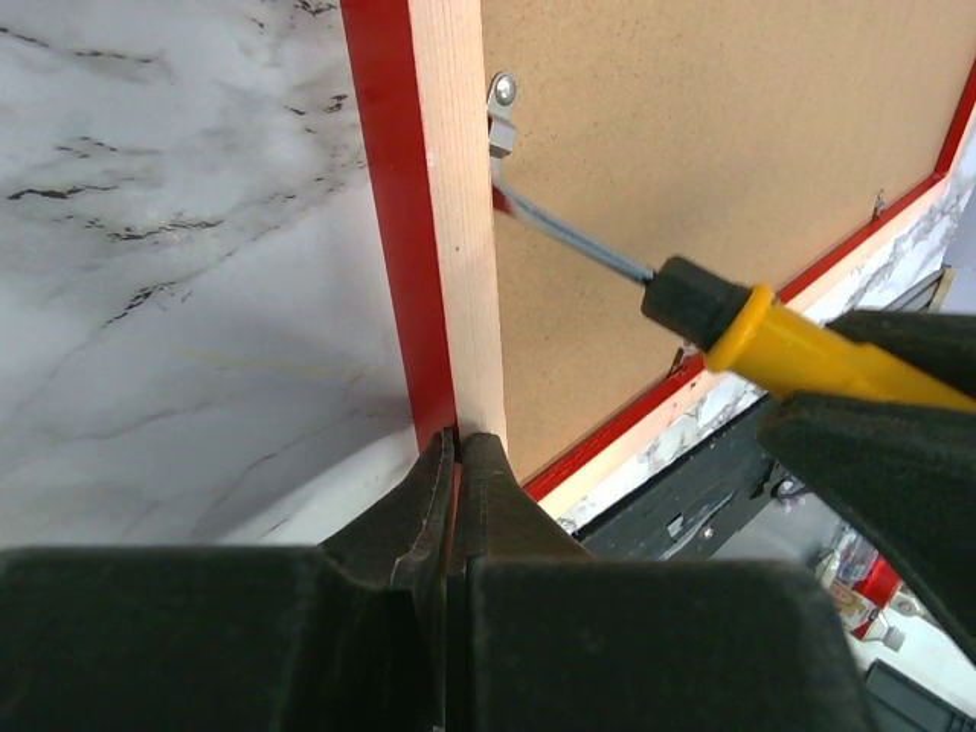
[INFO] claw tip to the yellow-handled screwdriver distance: 7.2 centimeters
